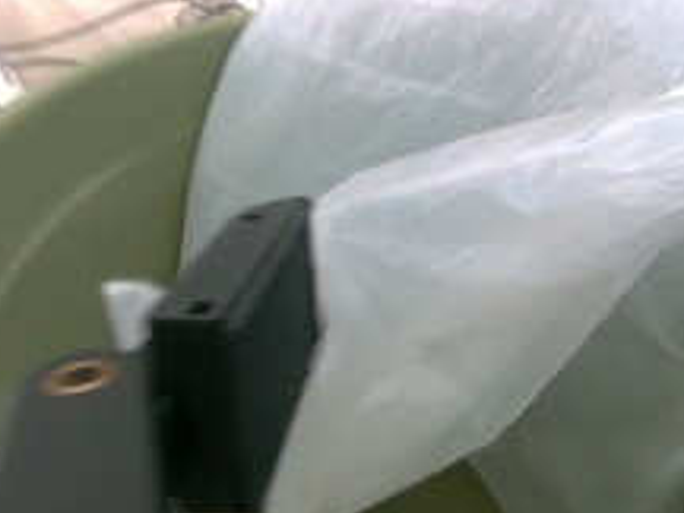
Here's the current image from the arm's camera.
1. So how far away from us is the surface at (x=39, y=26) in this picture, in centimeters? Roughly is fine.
Estimated at 216 cm.
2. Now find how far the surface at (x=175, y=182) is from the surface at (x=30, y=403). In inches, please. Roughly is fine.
It comes to 7 in.
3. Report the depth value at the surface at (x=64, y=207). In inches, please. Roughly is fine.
It's roughly 8 in from the lens.
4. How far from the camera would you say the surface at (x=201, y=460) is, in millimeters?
Its depth is about 89 mm.
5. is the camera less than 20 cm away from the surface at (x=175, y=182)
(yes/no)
no
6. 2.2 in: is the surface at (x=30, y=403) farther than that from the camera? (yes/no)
yes
